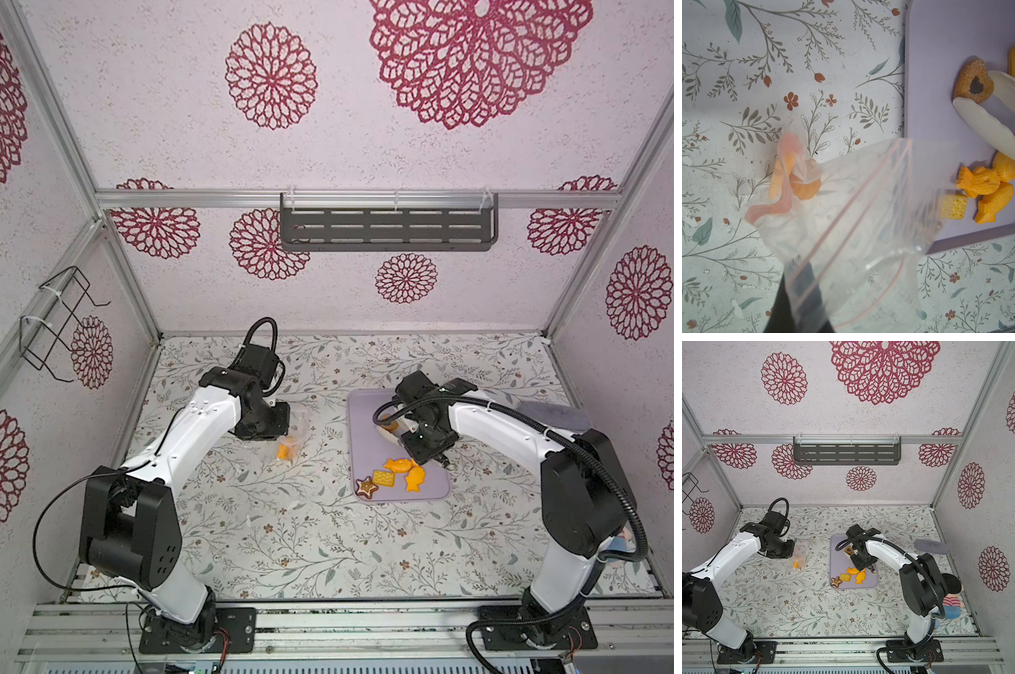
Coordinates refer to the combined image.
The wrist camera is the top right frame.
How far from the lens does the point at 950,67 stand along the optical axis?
0.256 metres

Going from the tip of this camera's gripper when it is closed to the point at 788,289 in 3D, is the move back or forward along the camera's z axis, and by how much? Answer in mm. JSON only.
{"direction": "back", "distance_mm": 22}

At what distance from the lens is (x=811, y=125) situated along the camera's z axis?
203mm

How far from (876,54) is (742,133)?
169 millimetres

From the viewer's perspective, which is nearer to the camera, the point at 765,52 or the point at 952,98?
the point at 765,52

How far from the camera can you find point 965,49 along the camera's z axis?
0.260m

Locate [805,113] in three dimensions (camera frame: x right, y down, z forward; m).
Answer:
(-0.048, -0.054, 0.199)

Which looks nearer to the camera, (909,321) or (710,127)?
(710,127)

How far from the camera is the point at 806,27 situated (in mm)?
185

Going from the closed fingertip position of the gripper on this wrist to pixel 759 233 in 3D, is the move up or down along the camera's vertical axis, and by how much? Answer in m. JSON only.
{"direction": "down", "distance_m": 0.024}

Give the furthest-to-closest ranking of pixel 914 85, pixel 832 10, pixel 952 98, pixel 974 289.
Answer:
pixel 974 289
pixel 952 98
pixel 914 85
pixel 832 10

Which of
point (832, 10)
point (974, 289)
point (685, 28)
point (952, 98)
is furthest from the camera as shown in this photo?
point (974, 289)

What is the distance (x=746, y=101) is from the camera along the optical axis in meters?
0.172

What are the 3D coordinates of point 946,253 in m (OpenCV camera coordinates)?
(0.136, 0.119, 0.315)

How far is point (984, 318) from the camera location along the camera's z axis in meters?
0.374

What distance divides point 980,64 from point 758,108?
26.4cm

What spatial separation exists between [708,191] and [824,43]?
192mm

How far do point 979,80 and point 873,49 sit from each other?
13.6 cm

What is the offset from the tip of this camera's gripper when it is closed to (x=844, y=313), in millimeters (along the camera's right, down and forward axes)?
(15, 139, 170)

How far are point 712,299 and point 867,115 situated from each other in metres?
0.275

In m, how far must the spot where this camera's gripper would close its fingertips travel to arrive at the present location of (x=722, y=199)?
0.142

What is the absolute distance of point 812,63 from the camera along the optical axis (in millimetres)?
193

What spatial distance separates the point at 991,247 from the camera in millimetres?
345

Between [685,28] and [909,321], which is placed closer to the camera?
[685,28]

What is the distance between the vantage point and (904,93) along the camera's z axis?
238 millimetres

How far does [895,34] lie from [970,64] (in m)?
0.100

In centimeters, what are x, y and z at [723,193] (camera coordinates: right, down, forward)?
(-13.5, 2.8, 17.6)
